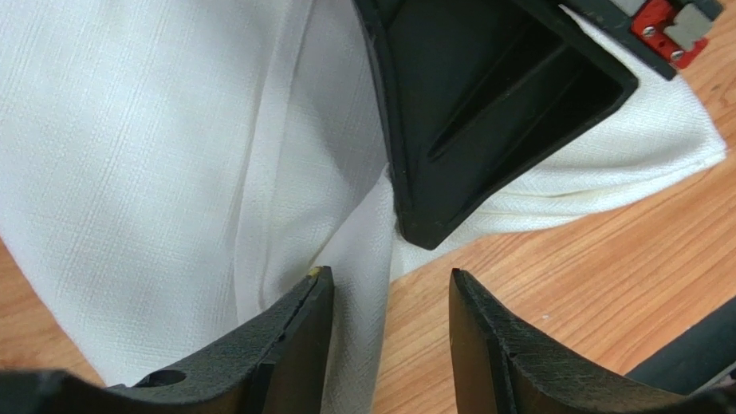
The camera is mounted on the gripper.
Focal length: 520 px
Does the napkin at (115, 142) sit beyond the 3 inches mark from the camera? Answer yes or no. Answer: yes
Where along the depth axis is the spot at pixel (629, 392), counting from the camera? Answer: approximately 2.6 inches
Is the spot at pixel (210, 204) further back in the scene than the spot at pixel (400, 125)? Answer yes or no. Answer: yes
